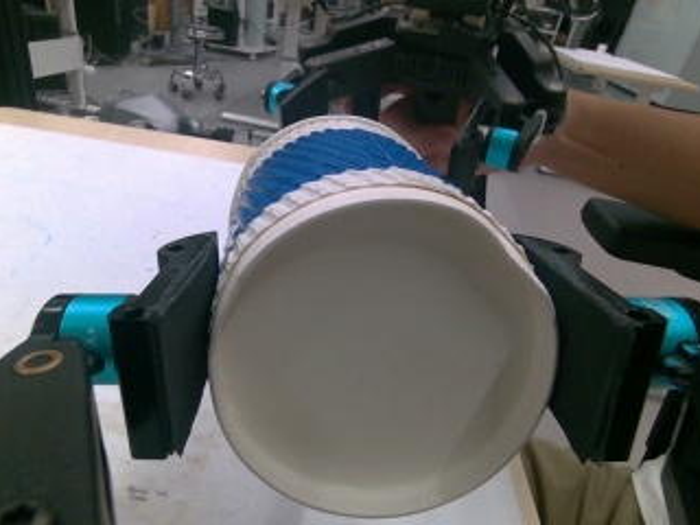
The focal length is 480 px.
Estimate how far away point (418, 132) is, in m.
0.260
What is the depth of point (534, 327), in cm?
7.7
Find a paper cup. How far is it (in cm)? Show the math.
Position in the image: (386, 344)
Opposite edges: (219, 291), (554, 356)
Apparent size = √((554 − 219)² + (356 − 291)²) = 341 px
True size ≈ 5.6 cm
Depth = focal length × true size ÷ apparent size = 480 × 5.6 ÷ 341 = 7.9 cm
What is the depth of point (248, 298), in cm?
7.7
